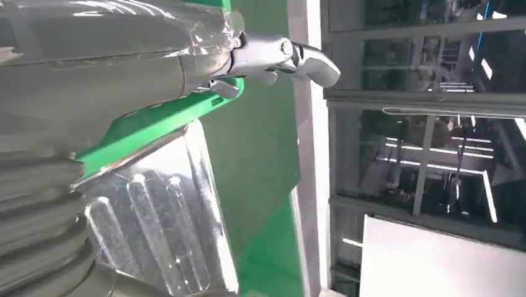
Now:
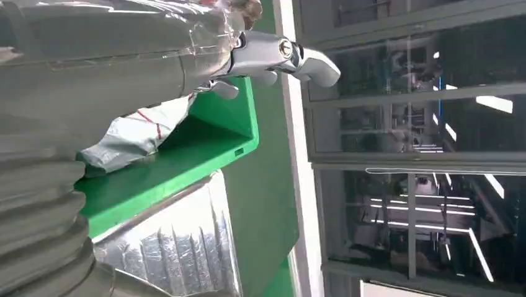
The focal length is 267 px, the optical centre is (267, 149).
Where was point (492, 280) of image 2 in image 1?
[495, 221]
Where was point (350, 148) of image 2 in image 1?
[370, 86]
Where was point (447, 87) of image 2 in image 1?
[494, 15]
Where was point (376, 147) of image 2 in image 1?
[399, 85]
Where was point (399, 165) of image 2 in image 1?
[420, 106]
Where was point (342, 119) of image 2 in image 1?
[365, 52]
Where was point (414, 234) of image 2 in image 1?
[424, 174]
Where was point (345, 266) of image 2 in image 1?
[352, 201]
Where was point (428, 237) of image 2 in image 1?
[440, 177]
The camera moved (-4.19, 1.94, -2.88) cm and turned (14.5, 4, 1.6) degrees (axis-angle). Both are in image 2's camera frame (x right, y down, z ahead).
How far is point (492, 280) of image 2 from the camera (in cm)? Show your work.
Same point in image 1: (495, 221)
Lens distortion: small
With the camera's turn undone = (495, 221) rotated by (-14.5, -4, -1.6) degrees = (488, 287)
Disparity in y = 287 − 280 = 7 px, too small to triangulate
Estimated depth ≈ 165.3 cm
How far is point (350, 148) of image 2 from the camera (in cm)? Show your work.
Same point in image 1: (370, 86)
Lens distortion: small
With the camera's turn undone = (370, 86) rotated by (-14.5, -4, -1.6) degrees = (346, 153)
Disparity in y = 153 − 148 = 5 px, too small to triangulate
Estimated depth ≈ 184.5 cm
